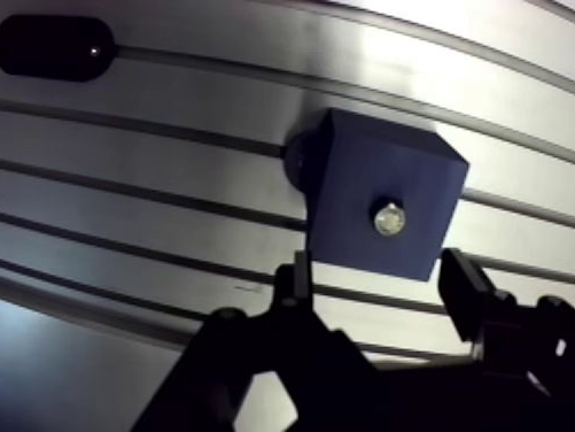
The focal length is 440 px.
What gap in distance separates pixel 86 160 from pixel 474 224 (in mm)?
292

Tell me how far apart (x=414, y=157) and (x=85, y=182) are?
0.792ft

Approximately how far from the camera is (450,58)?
0.26 m

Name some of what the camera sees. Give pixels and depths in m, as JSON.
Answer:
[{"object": "block", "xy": [362, 155], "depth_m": 0.219}, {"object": "table", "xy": [103, 149], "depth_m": 0.299}]

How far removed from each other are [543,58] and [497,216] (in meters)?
0.12

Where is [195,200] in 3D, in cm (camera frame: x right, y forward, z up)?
(-6.7, 31.7, 1.1)

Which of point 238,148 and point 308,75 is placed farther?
point 238,148

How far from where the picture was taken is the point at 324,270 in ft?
1.08

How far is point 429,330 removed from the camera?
347 millimetres

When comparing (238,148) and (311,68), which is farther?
(238,148)

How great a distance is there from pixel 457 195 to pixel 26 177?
1.034 ft

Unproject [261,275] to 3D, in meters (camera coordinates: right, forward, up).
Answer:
(-0.020, 0.340, -0.046)

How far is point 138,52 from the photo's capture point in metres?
0.28

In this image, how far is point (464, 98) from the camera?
269 mm

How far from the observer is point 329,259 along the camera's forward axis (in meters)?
0.24

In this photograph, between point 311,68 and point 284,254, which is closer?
point 311,68

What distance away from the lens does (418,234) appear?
234 millimetres

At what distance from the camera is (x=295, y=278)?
0.492 ft
